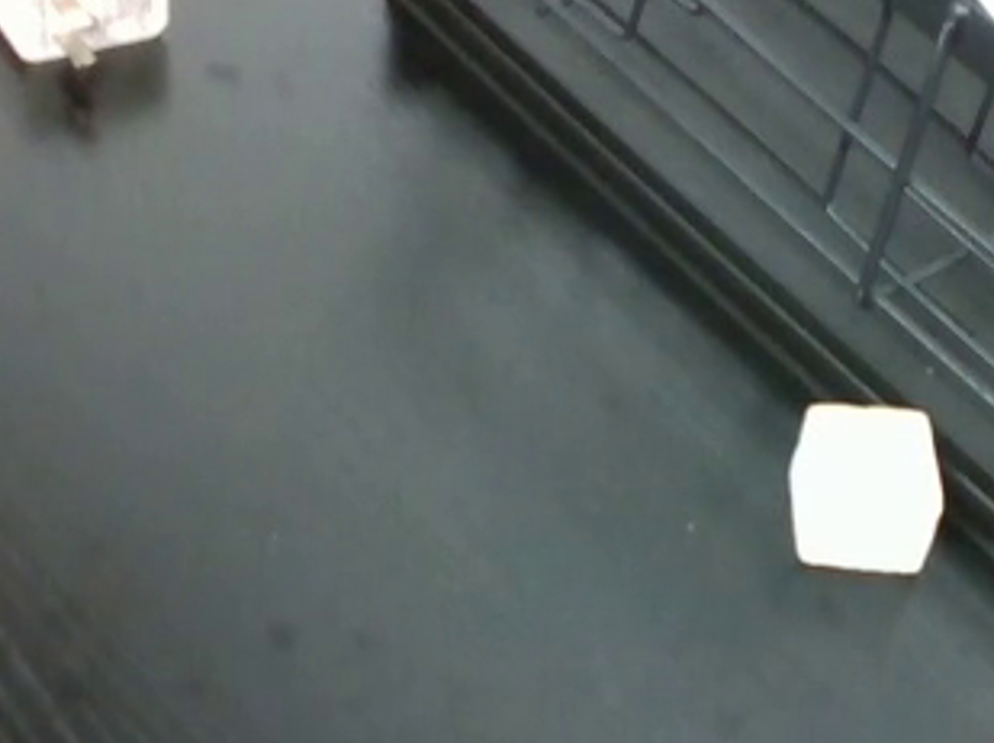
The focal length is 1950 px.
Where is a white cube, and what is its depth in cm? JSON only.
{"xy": [863, 471], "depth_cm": 51.9}
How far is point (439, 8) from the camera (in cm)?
63.8
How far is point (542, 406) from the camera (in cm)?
54.5
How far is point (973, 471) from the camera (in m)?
0.548
